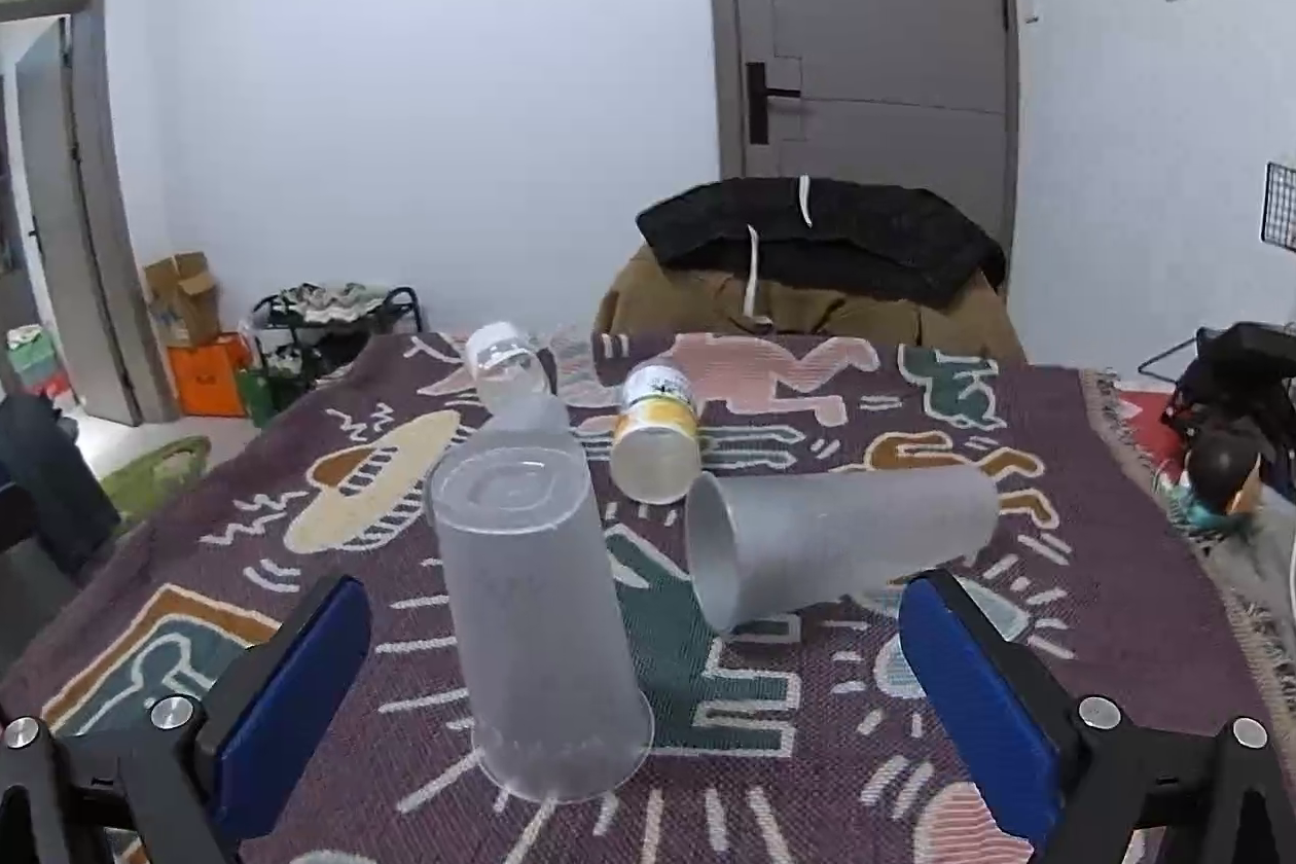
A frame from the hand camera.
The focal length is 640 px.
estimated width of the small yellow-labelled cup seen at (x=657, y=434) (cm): 5.8
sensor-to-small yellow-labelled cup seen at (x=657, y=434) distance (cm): 42.4
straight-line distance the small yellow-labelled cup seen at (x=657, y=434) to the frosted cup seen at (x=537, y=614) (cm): 23.1
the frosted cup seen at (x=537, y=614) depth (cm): 20.4
